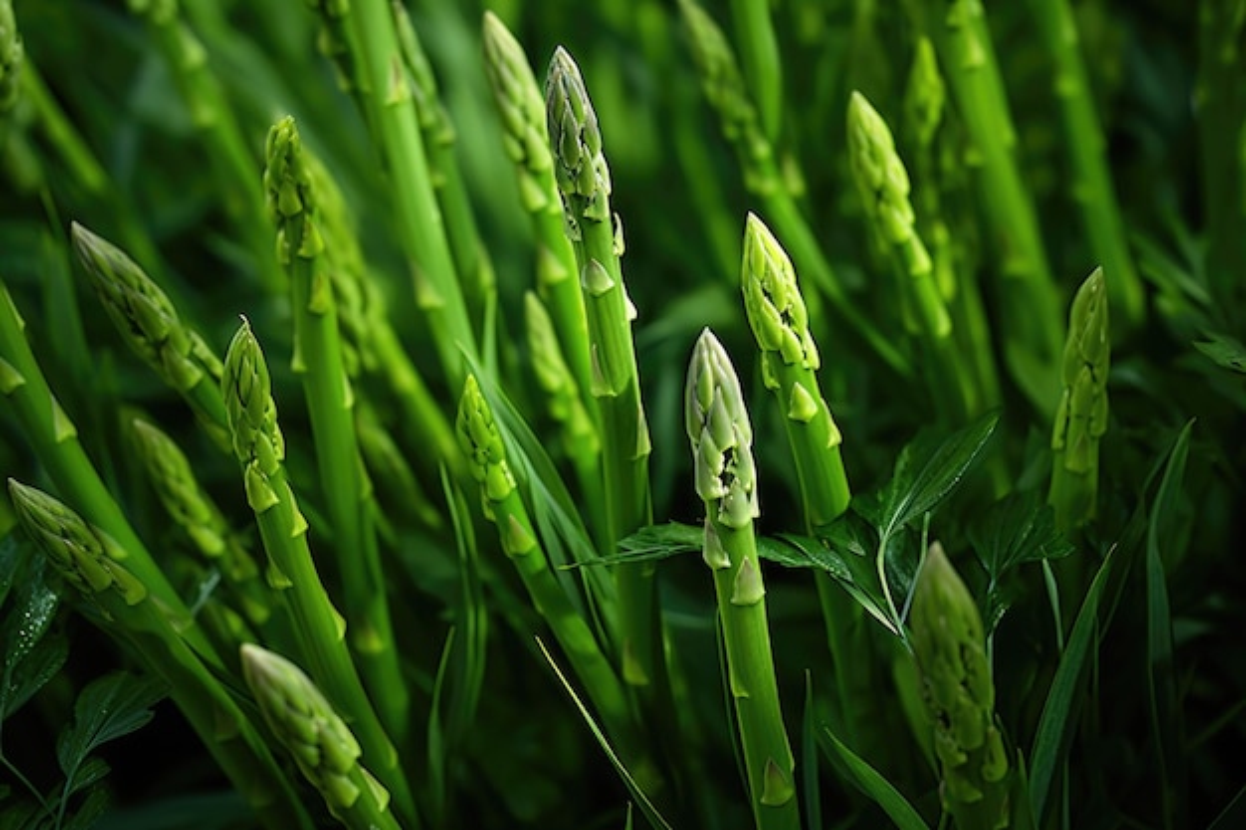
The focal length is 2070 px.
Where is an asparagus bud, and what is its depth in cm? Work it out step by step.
Position in the image: (1081, 407)
Edge pixels: (1069, 526), (1095, 269)
Size in the image = sqrt((1095 - 1069)^2 + (526 - 269)^2) = 258 px
Real size: about 6.1 cm
Depth = focal length * real size / size in the image = 2070 * 6.1 / 258 = 48.9 cm
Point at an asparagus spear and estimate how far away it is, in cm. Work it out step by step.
Position in the image: (606, 353)
Edge pixels: (558, 48), (653, 681)
Size in the image = sqrt((653 - 558)^2 + (681 - 48)^2) = 640 px
Real size: about 14.3 cm
Depth = focal length * real size / size in the image = 2070 * 14.3 / 640 = 46.3 cm
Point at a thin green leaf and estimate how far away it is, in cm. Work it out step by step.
Position in the image: (1065, 695)
Edge pixels: (1036, 819), (1113, 548)
Size in the image = sqrt((1113 - 1036)^2 + (819 - 548)^2) = 282 px
Real size: about 6.3 cm
Depth = focal length * real size / size in the image = 2070 * 6.3 / 282 = 46.2 cm
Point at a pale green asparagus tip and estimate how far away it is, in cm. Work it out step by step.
Position in the image: (958, 687)
Edge pixels: (932, 544), (984, 825)
Size in the image = sqrt((984 - 932)^2 + (825 - 544)^2) = 286 px
Real size: about 5.8 cm
Depth = focal length * real size / size in the image = 2070 * 5.8 / 286 = 42.0 cm
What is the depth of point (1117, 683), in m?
0.524
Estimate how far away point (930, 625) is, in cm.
41.3
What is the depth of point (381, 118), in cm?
54.3
